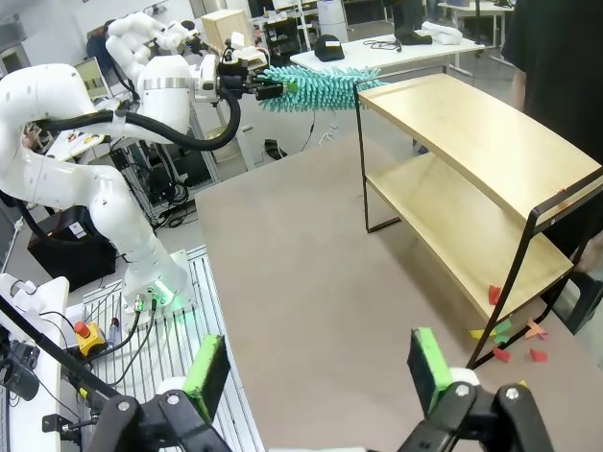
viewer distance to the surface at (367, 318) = 0.640 metres
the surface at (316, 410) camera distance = 0.526 metres
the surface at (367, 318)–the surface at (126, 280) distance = 0.679 metres
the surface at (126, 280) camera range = 0.898 metres
